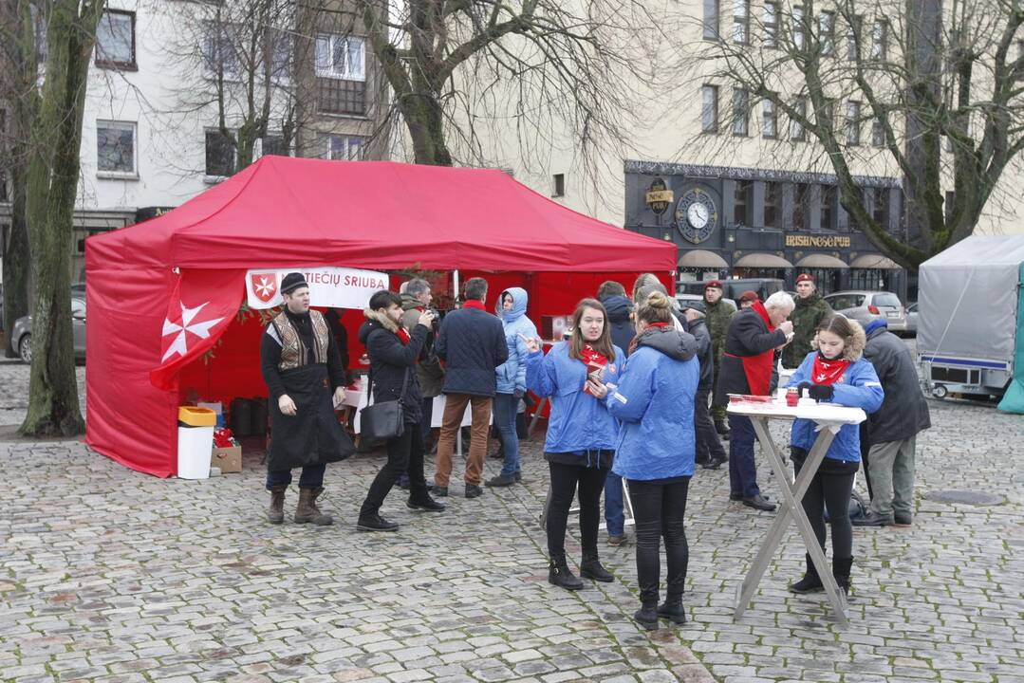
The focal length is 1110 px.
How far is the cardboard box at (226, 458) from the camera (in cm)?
1043.8
